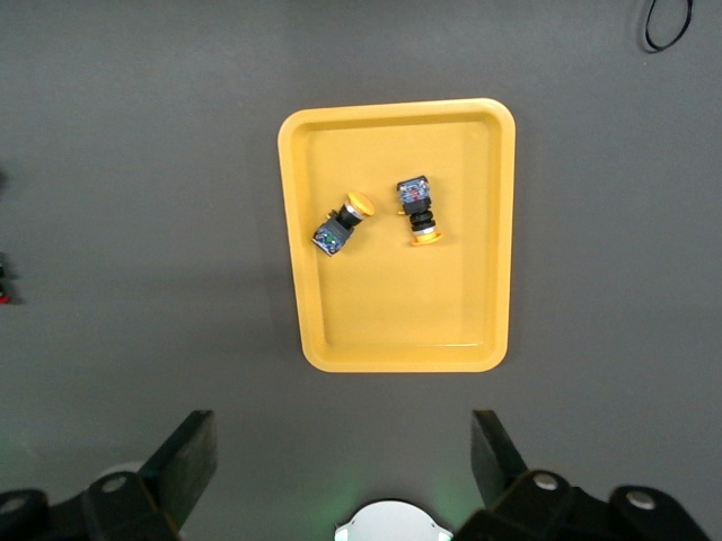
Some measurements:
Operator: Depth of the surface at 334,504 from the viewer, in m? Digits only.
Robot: 0.697
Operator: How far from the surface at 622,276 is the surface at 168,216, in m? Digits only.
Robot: 0.586
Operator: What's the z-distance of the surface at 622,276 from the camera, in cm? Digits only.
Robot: 53.7
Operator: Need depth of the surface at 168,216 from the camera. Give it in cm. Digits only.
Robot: 57.7
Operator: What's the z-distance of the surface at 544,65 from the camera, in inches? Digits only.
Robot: 18.7
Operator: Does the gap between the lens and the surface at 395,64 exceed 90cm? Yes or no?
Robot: No.
